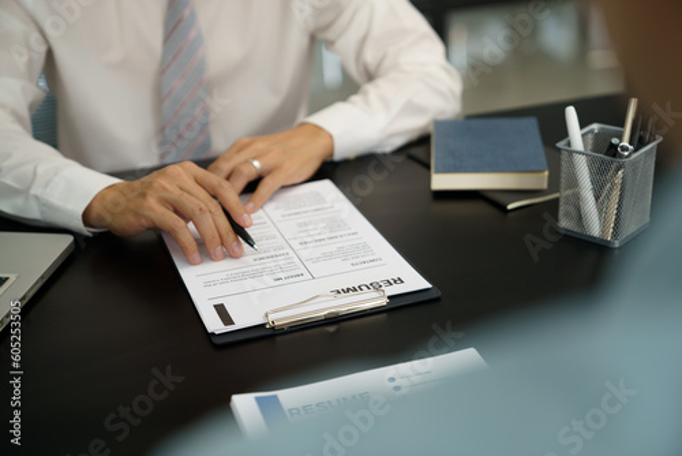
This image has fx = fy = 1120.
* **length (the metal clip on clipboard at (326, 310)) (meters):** 0.115
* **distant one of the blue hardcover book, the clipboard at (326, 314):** blue hardcover book
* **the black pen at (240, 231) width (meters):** 0.009
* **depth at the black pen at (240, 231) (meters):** 1.185
